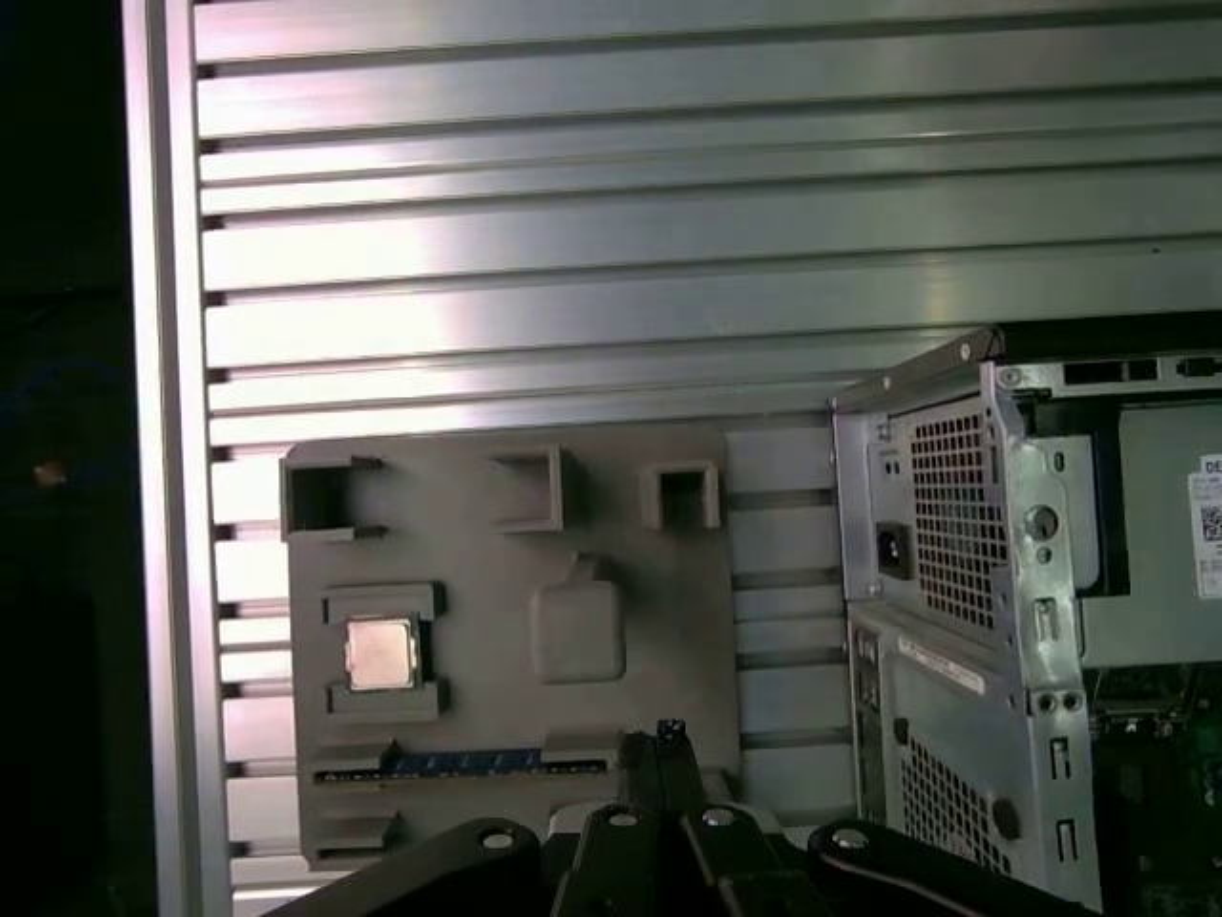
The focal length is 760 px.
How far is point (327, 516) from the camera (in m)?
0.36
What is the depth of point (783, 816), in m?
0.38
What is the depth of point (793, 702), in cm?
37.7
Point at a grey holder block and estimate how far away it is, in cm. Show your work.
Position in the image: (680, 491)
Opposite edges: (643, 498), (719, 494)
Size in the image = √((719 − 643)² + (498 − 494)²) = 76 px
True size ≈ 3.4 cm
Distance = focal length × true size / size in the image = 760 × 3.4 / 76 = 34.0 cm
